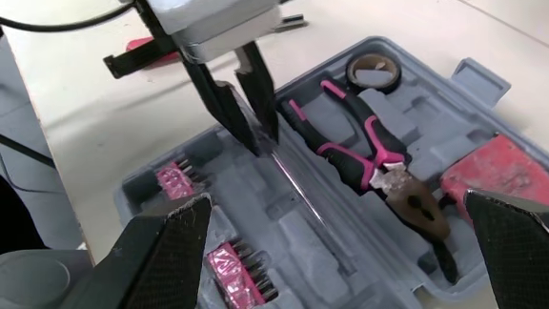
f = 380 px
width across the tape roll:
4.4 cm.
deeper of the tape roll and the tool case:
The tape roll.
